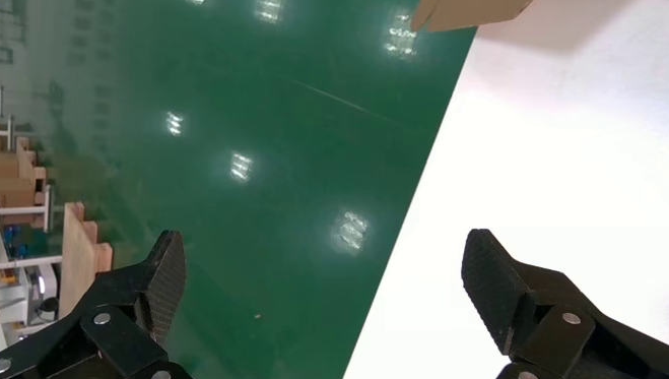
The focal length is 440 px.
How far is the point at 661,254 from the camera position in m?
0.246

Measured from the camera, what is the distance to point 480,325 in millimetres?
316

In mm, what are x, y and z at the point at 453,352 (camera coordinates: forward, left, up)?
(331, -88, -122)

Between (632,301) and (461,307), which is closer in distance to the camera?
(632,301)

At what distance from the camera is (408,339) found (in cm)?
35.8

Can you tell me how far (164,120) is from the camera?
1649mm

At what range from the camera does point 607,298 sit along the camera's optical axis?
0.262 meters

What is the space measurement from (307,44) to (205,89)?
490 millimetres

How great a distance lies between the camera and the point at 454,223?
12.90 inches

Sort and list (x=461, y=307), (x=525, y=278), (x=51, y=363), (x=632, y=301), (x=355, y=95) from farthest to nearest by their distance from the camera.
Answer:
(x=355, y=95), (x=461, y=307), (x=632, y=301), (x=525, y=278), (x=51, y=363)

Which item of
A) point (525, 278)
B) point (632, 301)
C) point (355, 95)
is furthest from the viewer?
point (355, 95)

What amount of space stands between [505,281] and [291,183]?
1063 mm

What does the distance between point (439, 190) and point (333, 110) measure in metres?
0.745

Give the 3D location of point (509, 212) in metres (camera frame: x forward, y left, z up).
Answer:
(0.300, -0.114, -0.016)

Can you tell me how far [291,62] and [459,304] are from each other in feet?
3.076

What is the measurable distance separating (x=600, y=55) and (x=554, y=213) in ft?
0.305

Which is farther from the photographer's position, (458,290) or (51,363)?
(458,290)

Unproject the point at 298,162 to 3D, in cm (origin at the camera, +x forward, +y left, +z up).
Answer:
(115.0, 9.4, 7.0)

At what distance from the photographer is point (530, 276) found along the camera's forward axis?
0.410 feet

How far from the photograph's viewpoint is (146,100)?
174.6 centimetres

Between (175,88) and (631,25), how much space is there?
1538mm

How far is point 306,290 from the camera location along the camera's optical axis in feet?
3.818
